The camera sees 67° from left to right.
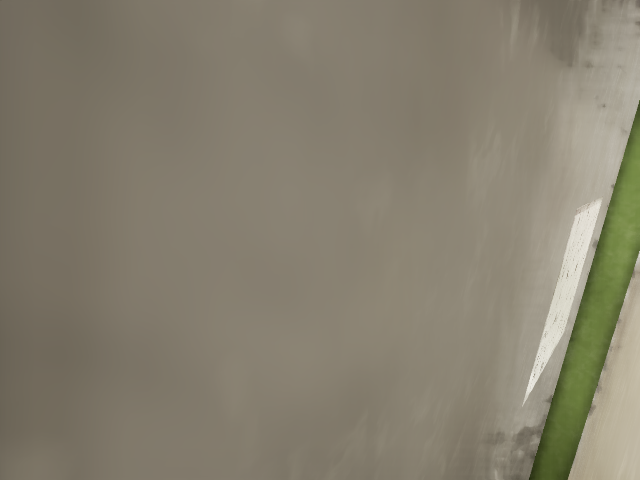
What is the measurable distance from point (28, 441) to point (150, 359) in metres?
0.04

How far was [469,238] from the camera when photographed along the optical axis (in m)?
0.39

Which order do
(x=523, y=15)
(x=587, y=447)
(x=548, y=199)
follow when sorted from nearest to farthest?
(x=523, y=15) → (x=548, y=199) → (x=587, y=447)

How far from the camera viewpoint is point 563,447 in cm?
206.4

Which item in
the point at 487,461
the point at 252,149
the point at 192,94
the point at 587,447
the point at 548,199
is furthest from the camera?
the point at 587,447

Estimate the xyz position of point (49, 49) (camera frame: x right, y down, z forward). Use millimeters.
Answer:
(-55, -39, 98)

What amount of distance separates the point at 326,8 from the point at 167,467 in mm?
163

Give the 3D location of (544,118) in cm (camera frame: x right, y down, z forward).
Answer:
(23.3, -12.6, 50.4)

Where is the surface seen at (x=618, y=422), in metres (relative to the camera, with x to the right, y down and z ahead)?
(0.293, 0.179, 0.476)

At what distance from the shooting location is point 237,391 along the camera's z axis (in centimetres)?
18.1

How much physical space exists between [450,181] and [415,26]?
118mm

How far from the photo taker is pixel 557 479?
2.09 meters

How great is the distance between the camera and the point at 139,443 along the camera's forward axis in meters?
0.15

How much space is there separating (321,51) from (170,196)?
0.257 ft

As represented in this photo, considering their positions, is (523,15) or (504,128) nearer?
(523,15)

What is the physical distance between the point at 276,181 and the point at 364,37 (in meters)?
0.07

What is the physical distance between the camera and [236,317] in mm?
169

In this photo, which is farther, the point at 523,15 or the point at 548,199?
the point at 548,199

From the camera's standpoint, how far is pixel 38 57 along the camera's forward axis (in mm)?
97

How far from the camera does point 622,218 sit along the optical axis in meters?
1.85

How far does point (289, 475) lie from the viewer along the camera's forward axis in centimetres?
23.3

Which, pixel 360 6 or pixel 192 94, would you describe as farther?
pixel 360 6

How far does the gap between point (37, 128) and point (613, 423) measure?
62.0 cm
